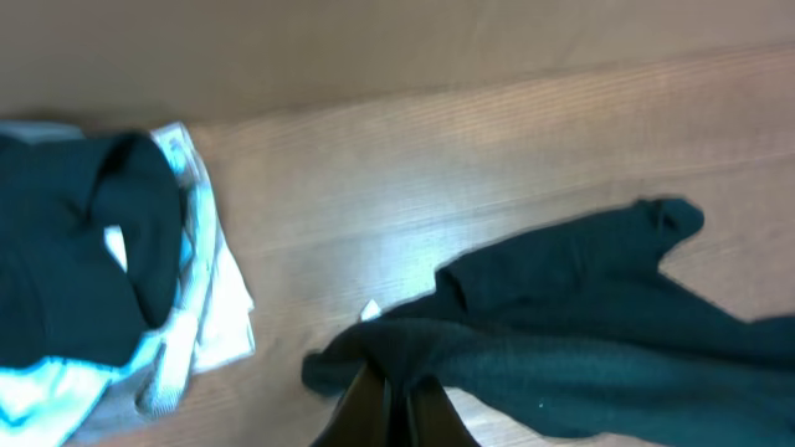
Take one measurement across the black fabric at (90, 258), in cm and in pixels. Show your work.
Physical size ≈ 16.5 cm
Opposite edges: (90, 139), (90, 360)
Size in the image = 360 - 139 = 221 px
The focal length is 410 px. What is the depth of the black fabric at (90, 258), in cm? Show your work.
Distance = focal length × physical size / size in the image = 410 × 16.5 / 221 = 30.6 cm
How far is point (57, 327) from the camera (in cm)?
27.9
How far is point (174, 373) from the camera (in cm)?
34.0
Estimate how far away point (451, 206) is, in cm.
46.9
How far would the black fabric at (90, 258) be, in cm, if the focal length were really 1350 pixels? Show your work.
Distance = focal length × physical size / size in the image = 1350 × 16.5 / 221 = 100.8 cm
